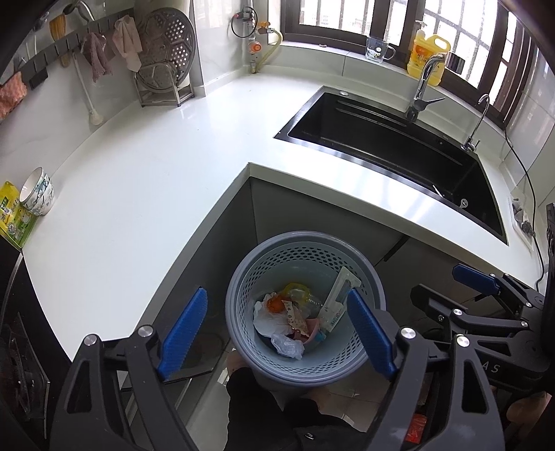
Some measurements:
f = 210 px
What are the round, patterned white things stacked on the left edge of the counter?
Bowls
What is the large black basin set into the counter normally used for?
It is normally used for washing dishes and food.
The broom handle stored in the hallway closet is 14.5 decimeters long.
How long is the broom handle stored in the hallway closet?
The broom handle is 14.5 decimeters long.
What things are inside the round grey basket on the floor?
Assorted items, including crumpled plastic and packaging
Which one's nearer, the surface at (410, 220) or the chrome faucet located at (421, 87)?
surface at (410, 220)
